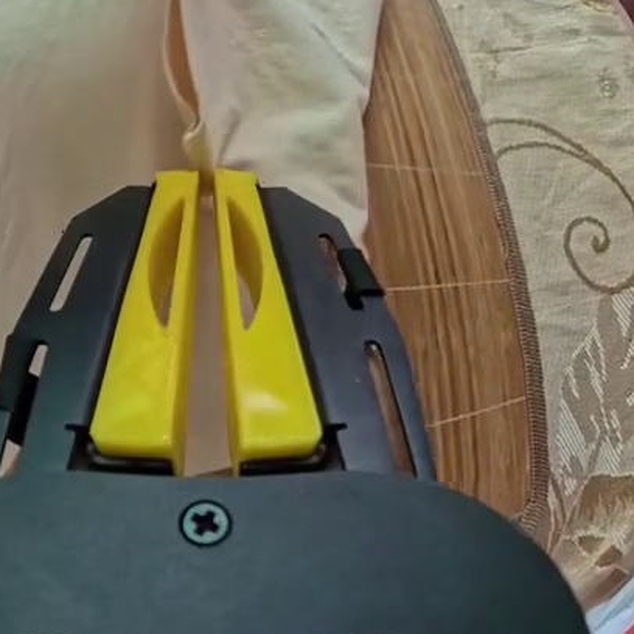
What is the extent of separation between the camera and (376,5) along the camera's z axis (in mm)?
278

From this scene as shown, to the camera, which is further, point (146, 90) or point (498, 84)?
point (498, 84)

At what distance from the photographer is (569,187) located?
32.6 centimetres

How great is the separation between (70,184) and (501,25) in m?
0.399

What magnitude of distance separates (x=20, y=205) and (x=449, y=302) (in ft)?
0.818

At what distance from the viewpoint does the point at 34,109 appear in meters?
0.164

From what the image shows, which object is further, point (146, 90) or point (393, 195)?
point (393, 195)

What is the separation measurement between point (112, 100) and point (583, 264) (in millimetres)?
355

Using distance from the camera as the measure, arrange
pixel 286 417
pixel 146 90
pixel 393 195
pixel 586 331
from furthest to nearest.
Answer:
pixel 586 331 > pixel 393 195 > pixel 146 90 > pixel 286 417

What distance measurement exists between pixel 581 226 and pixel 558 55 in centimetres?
16.1

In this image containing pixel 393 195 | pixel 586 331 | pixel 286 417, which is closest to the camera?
pixel 286 417

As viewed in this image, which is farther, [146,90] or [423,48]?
[423,48]

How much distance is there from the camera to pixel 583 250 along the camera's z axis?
322 mm

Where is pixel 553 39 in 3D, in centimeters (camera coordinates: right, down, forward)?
(24.3, -23.6, 33.1)

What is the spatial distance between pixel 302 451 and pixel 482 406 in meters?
0.235

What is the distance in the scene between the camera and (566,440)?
0.302 m

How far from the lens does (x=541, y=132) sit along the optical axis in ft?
1.077

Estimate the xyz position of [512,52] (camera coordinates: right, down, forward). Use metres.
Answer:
(0.194, -0.223, 0.335)

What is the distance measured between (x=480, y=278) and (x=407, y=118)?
0.399 ft

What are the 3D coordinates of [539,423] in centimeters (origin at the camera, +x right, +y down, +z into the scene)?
(15.7, 8.1, 29.5)

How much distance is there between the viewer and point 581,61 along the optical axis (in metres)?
0.326

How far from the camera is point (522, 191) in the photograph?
31.9cm

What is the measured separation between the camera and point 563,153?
0.327 m
